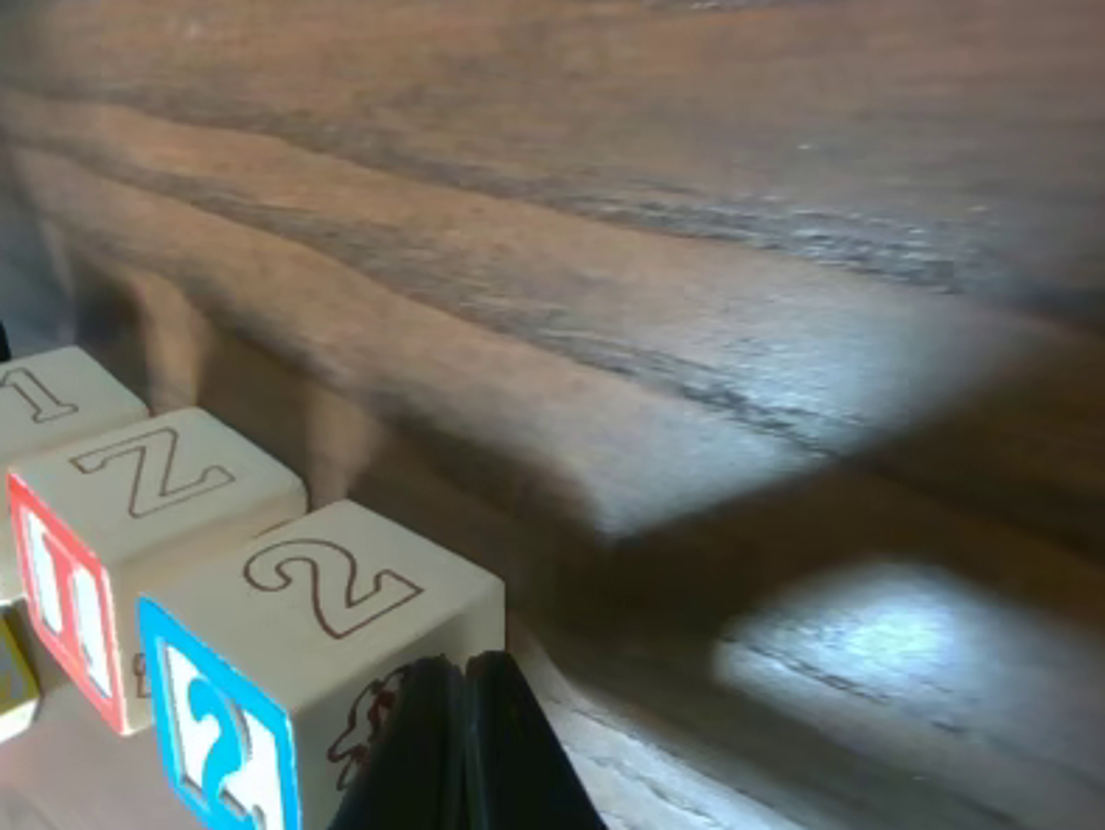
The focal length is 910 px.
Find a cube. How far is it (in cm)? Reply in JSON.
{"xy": [287, 629], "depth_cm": 9.4}
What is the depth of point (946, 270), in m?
0.061
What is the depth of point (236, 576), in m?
0.104
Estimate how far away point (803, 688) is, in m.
0.078
